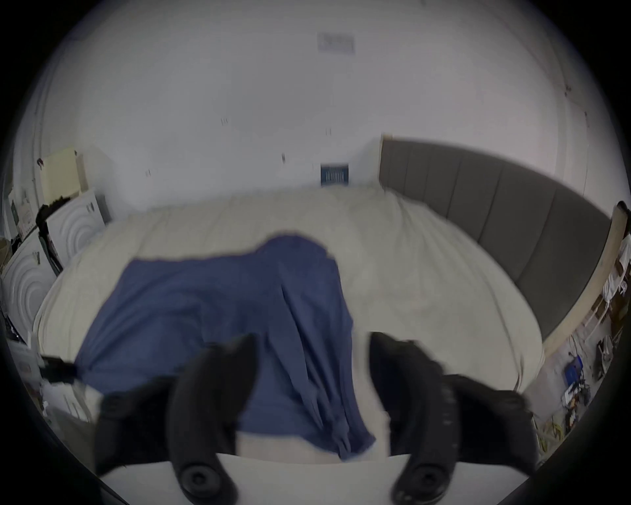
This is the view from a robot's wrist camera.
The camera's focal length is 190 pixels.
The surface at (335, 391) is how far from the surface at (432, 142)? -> About 78.1 centimeters apart.
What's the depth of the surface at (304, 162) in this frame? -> I'd say 102.6 centimeters.
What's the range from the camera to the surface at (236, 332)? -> Approximately 26.9 centimeters.
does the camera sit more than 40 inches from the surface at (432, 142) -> nope
